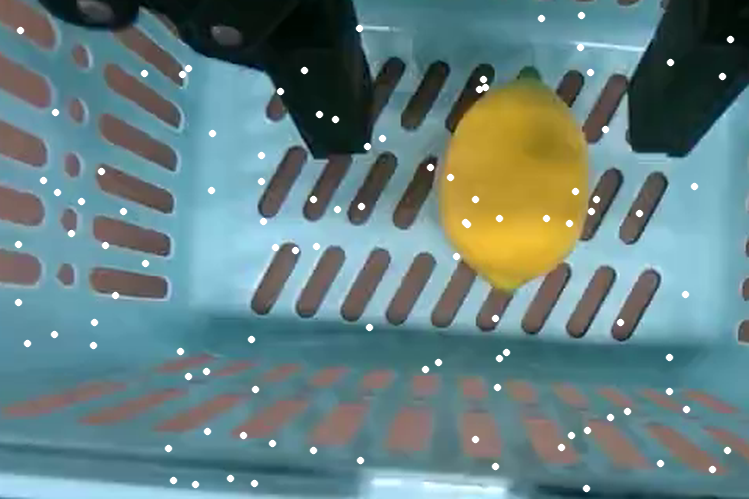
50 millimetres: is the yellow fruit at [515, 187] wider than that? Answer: Yes.
